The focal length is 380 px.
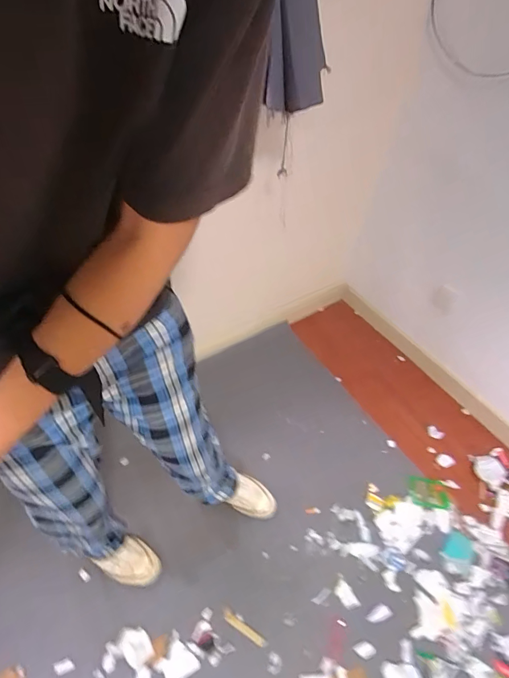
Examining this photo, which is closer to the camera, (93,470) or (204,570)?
(93,470)

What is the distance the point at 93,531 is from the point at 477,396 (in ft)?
4.482

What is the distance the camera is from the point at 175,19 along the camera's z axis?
0.194m

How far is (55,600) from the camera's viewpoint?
3.367 ft

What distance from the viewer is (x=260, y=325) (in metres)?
1.652

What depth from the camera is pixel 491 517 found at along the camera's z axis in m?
1.229

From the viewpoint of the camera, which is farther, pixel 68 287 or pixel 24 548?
pixel 24 548

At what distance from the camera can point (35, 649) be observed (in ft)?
3.154

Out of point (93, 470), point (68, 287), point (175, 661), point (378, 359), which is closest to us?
point (68, 287)

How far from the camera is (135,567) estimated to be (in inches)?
41.47

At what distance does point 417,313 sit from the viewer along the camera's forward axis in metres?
1.501

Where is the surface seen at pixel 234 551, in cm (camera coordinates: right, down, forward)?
(-5.9, 63.6, 113.0)

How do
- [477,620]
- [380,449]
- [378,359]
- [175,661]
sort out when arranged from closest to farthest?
[175,661]
[477,620]
[380,449]
[378,359]

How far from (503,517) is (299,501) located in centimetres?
66.2

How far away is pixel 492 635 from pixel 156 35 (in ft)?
4.801

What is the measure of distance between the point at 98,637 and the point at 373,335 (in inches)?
55.31

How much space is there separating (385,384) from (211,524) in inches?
33.38

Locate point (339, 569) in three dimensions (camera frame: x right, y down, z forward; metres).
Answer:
(0.247, 0.675, 1.104)

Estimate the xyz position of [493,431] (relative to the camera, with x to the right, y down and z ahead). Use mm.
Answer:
(904, 352, 1426)

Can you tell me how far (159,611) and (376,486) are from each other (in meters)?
0.743

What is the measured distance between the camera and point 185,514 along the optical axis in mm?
1198

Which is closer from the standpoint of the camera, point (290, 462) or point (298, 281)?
point (290, 462)

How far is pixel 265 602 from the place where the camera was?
40.89 inches
